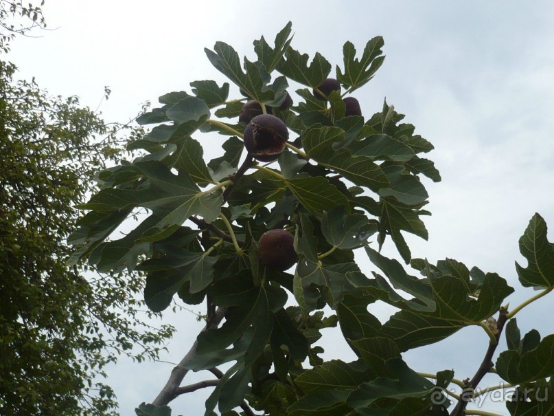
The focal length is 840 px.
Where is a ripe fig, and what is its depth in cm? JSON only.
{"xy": [266, 137], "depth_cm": 91.5}
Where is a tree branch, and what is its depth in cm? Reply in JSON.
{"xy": [182, 365], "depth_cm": 101.1}
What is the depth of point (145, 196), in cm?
90.0
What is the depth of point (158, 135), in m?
0.906
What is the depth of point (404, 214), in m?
1.012
